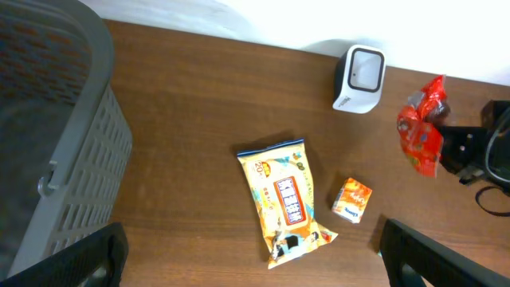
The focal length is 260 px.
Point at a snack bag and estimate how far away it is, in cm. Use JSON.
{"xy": [275, 166], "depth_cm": 49.8}
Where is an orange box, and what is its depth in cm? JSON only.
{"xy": [349, 206], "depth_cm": 51.3}
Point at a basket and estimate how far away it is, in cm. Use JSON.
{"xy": [62, 159], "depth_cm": 19.6}
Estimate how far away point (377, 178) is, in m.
0.567
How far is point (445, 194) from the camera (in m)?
0.586
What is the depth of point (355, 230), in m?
0.527
